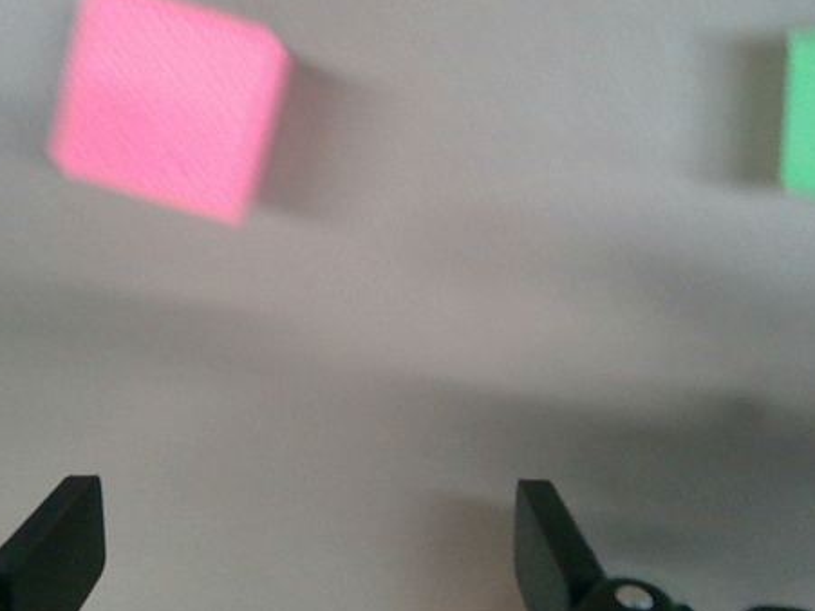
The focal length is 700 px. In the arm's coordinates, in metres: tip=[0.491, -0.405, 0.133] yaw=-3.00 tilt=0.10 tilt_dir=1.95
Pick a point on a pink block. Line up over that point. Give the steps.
Pink block: at (172, 91)
Spot straight below the gripper: (321, 339)
Offset right in the picture ≈ -0.042 m
Offset up in the picture ≈ 0.103 m
Picture right, in the arm's axes = (cos(yaw), sin(yaw)) = (cos(-3.00), sin(-3.00)) = (-0.990, -0.141)
Picture up, in the arm's axes = (-sin(yaw), cos(yaw)) = (0.141, -0.990)
Move = offset right · picture right + offset up · picture up = -0.042 · (-0.990, -0.141) + 0.103 · (0.141, -0.990) = (0.056, -0.096) m
Target = tip + move = (0.491, -0.405) + (0.056, -0.096) = (0.547, -0.501) m
Length of the move = √(0.056² + (-0.096)²) = 0.111 m
Lined up before moving (within 0.02 m)? 0.111 ≥ 0.02, so no
